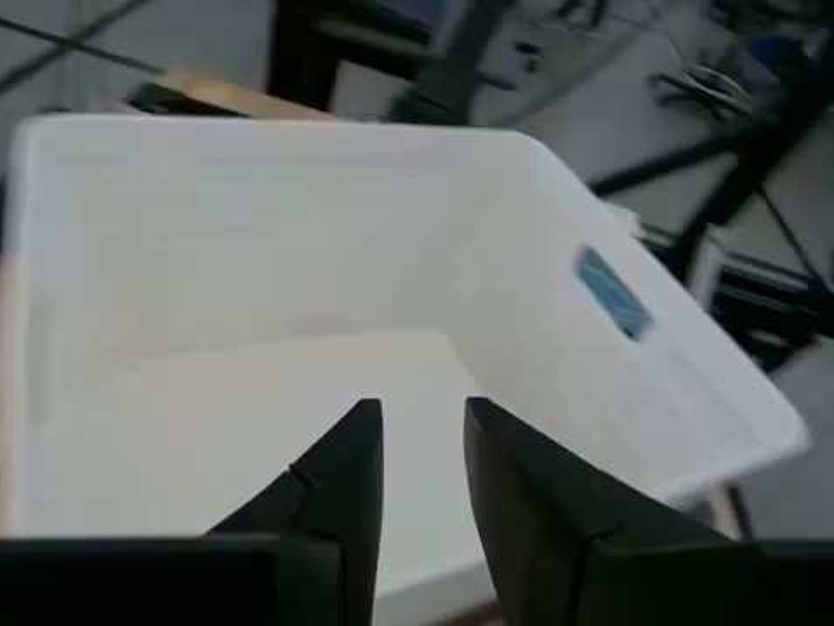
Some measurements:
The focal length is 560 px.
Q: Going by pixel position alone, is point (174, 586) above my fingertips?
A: No.
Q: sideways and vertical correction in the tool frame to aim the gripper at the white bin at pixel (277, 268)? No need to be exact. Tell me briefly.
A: The gripper should go 8 cm left and 6 cm down.
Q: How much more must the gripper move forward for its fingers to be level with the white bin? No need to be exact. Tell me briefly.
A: The white bin: 34 cm.
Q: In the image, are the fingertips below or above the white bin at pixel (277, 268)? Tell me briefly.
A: In the image, the fingertips are below the white bin at pixel (277, 268).
